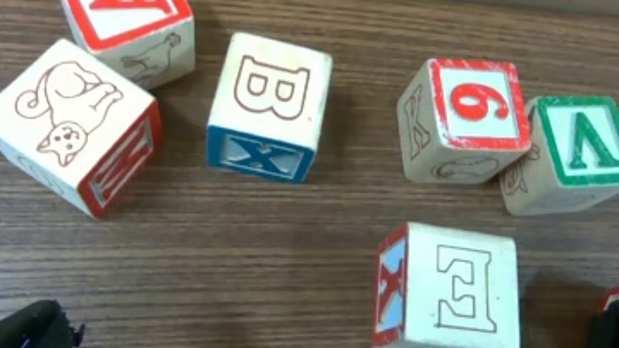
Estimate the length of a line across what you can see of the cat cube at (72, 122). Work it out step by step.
True size ~ 3.9 cm
Opposite edges: (13, 82), (139, 168)
Size in pixels = sqrt((139 - 13)**2 + (168 - 82)**2) = 153 px
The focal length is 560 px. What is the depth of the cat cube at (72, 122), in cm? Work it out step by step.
Distance = focal length * true size / size in pixels = 560 * 3.9 / 153 = 14.3 cm
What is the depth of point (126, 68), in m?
0.160
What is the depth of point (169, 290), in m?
0.155
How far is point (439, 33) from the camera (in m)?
0.215
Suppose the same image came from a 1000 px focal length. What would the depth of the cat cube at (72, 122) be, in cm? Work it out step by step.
Distance = focal length * true size / size in pixels = 1000 * 3.9 / 153 = 25.5 cm
